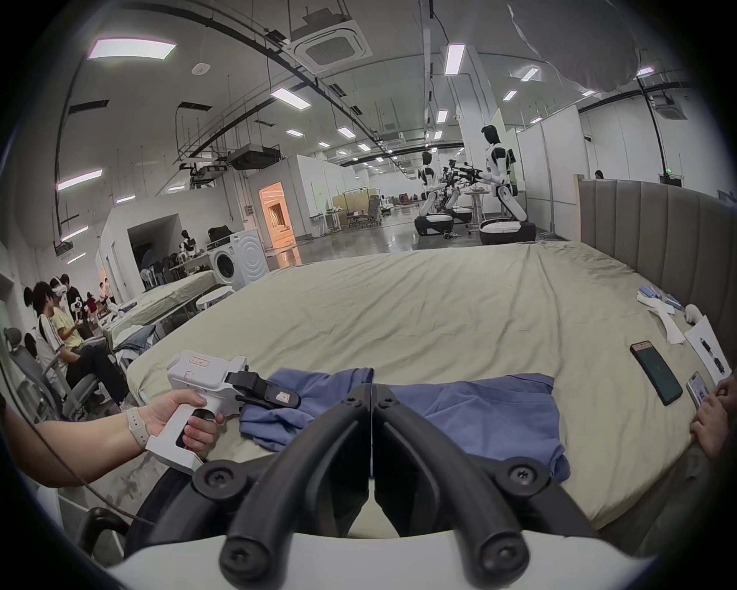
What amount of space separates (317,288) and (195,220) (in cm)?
747.6

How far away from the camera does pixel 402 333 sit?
46.8 centimetres

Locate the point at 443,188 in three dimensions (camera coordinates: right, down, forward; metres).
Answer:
(1.370, -1.946, 3.512)

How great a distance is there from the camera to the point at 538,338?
33.9 cm

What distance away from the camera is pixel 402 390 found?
310 millimetres

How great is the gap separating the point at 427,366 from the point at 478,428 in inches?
6.00

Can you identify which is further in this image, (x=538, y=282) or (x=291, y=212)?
(x=291, y=212)

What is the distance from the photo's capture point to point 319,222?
7.472 meters

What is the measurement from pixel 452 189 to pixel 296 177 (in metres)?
5.108

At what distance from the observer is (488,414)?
226 millimetres

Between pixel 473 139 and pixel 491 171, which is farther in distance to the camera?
pixel 473 139

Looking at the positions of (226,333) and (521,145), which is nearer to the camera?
(226,333)

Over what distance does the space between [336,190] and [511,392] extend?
847.5 centimetres

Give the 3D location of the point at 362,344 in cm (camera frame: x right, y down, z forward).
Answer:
(-1.2, 10.4, 45.8)

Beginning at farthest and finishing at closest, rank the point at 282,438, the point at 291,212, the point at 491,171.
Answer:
the point at 291,212, the point at 491,171, the point at 282,438

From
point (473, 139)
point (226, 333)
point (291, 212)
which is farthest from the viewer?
point (291, 212)

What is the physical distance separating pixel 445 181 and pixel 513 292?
3719 mm

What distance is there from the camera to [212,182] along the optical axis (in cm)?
584.6

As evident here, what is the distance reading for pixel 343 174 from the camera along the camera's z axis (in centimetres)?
730.4

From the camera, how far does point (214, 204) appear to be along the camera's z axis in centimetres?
601.6

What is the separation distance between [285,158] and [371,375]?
325.51 inches

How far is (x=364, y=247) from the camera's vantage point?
426.5 cm

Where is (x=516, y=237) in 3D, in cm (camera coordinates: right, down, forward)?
(173.7, -67.1, 212.3)
